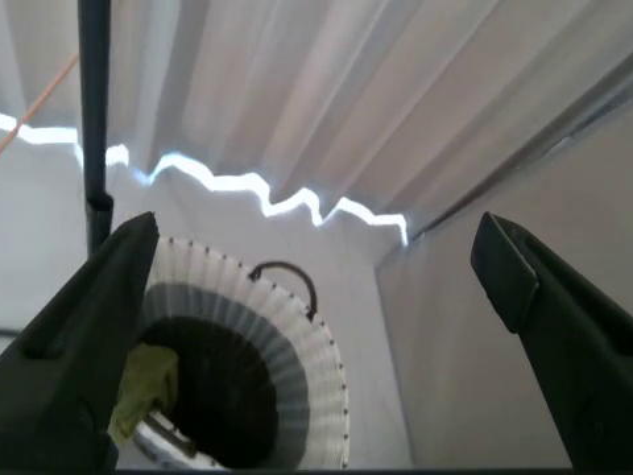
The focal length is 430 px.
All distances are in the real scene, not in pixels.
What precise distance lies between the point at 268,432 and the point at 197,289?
0.370 m

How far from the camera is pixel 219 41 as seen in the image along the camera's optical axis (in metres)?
0.991

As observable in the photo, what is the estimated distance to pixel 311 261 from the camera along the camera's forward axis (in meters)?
1.445

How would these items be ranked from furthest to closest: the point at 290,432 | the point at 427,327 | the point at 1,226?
the point at 427,327 > the point at 1,226 > the point at 290,432

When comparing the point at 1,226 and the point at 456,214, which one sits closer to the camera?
the point at 1,226

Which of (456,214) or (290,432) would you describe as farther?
(456,214)

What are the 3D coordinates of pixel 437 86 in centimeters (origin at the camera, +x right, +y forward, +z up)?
(31.1, 112.6, 39.3)

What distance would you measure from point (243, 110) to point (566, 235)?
2.842 ft

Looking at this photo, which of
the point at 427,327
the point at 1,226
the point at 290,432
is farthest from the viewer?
the point at 427,327

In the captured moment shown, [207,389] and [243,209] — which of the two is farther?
[243,209]

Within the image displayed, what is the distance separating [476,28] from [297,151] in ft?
1.846

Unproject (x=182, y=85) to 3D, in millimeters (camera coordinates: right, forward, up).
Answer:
(-349, 1075, 396)

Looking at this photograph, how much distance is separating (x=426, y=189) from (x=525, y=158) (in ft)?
1.151

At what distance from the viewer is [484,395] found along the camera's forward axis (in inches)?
43.70

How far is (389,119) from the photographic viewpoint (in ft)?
3.911

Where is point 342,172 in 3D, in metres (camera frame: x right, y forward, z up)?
(0.079, 1.382, 0.211)

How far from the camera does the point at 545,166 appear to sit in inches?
42.49

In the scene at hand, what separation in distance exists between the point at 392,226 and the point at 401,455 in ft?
2.649

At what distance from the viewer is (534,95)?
46.62 inches

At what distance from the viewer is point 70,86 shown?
1083 mm

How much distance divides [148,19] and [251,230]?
685mm

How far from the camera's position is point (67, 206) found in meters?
1.157

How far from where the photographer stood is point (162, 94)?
105.5 centimetres
